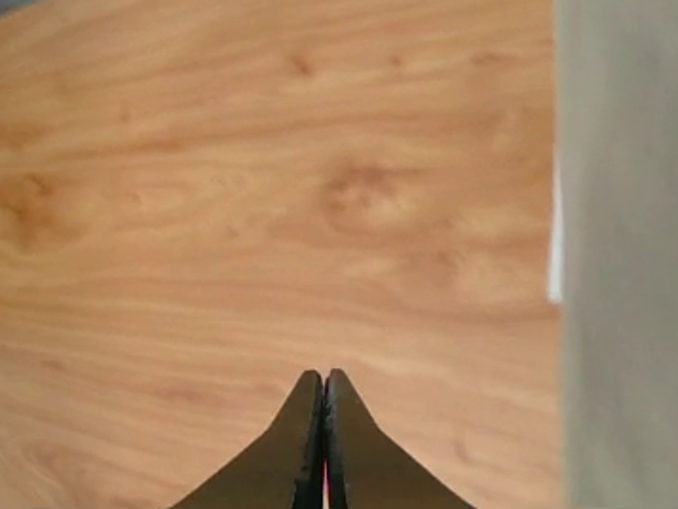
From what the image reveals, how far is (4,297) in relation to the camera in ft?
1.834

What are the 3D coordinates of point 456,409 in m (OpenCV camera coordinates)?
(0.048, 0.064, 0.300)

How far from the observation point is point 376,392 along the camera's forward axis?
32.7cm

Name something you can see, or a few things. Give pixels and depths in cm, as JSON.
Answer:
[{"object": "cream-white t-shirt", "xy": [555, 247], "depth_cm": 26.6}]

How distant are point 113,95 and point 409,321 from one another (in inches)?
10.47

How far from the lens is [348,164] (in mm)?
343

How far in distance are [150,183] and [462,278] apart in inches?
8.72

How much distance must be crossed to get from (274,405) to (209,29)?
208 mm

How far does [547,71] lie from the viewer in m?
0.282

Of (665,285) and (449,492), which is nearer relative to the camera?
(449,492)

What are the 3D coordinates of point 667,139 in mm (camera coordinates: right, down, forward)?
(105, -37, 238)

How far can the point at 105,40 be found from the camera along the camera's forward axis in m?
0.479

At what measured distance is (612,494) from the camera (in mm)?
241

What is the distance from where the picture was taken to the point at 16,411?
0.543m

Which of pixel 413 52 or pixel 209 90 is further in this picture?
pixel 209 90

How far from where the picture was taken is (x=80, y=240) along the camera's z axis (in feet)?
1.607

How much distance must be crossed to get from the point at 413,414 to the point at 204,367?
140 millimetres

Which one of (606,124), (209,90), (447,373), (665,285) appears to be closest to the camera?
(665,285)
